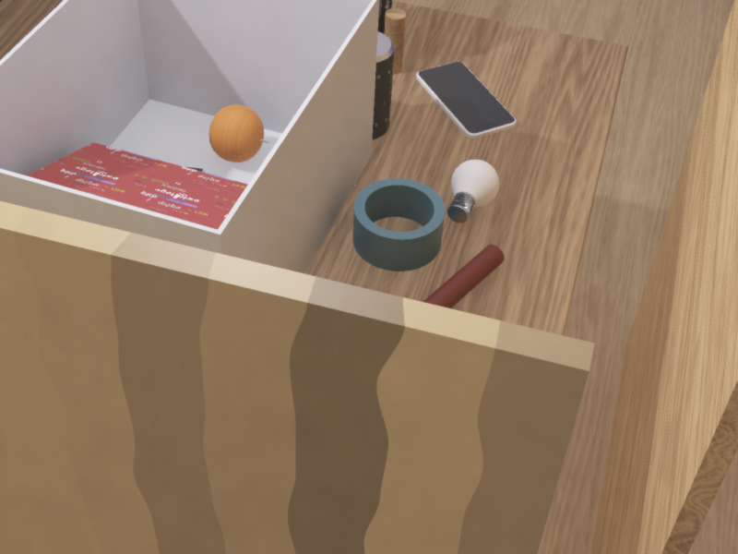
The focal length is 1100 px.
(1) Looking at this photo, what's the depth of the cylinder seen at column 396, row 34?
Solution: Approximately 4.6 feet.
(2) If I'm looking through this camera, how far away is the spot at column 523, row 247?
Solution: Approximately 4.0 feet.
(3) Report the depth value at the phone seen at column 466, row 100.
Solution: Approximately 4.6 feet.
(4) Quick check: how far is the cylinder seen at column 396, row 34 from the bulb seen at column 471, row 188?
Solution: Approximately 0.9 feet.
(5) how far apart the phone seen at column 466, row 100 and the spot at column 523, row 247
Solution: Approximately 0.9 feet.
